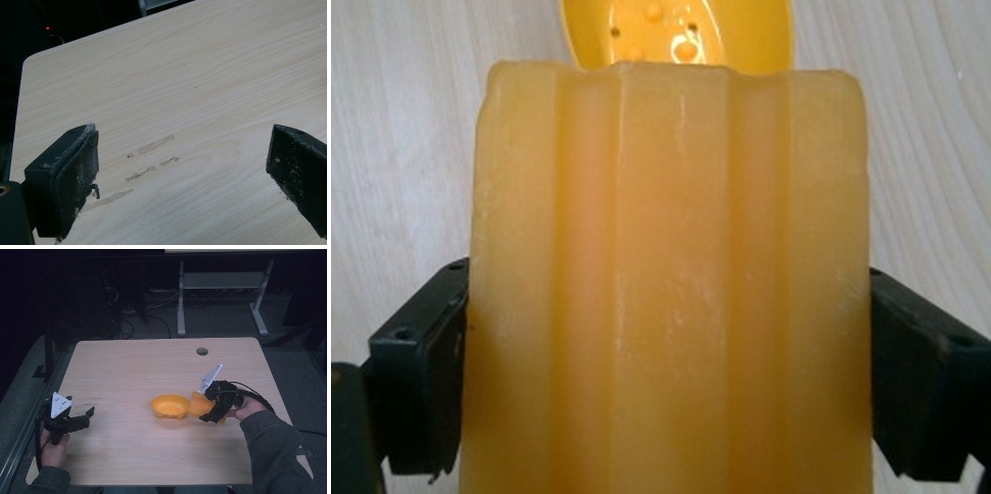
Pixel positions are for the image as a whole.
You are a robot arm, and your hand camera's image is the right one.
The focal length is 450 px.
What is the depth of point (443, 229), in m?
0.19
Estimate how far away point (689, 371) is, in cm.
7.4
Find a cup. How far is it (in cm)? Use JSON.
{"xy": [748, 34], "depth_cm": 21.0}
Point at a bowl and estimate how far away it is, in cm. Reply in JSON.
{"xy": [680, 32], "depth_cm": 20.9}
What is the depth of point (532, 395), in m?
0.08
